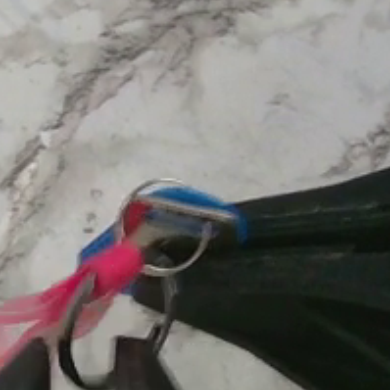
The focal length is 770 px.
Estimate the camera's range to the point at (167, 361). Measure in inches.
14.8 inches
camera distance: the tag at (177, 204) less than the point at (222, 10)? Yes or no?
Yes
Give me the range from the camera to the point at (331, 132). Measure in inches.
17.8 inches
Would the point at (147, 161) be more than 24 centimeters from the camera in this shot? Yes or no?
Yes
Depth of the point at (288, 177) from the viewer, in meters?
0.431 meters
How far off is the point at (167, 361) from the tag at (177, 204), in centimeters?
24.3 centimeters
